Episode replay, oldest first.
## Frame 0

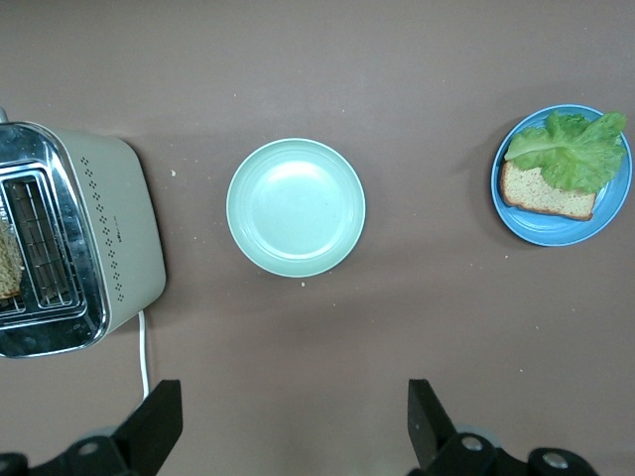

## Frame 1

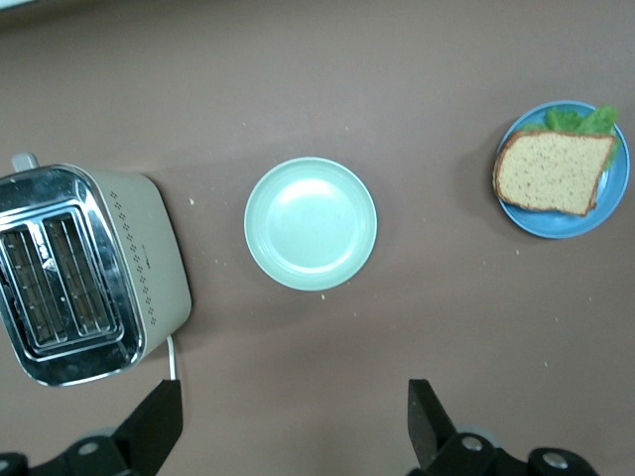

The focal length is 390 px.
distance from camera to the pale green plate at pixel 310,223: 23 inches.
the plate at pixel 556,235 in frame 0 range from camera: 22 inches.
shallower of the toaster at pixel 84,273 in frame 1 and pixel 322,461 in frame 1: The toaster at pixel 84,273 in frame 1.
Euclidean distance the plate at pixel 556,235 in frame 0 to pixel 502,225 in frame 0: 3 inches.
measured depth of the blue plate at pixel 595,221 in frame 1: 23 inches.
